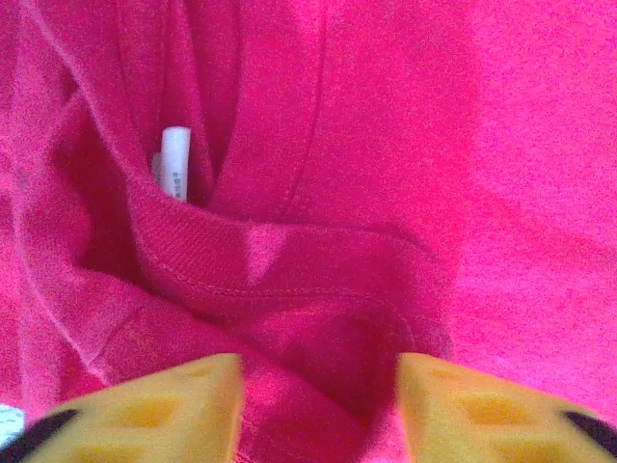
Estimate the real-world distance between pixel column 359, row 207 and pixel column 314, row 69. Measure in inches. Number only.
1.5
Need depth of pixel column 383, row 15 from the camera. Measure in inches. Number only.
3.8
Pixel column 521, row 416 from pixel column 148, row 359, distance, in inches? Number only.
3.0
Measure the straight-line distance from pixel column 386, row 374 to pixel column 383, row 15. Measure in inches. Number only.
3.7
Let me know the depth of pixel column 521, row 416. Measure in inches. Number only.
2.6
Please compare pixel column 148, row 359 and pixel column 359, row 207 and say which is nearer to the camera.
pixel column 148, row 359
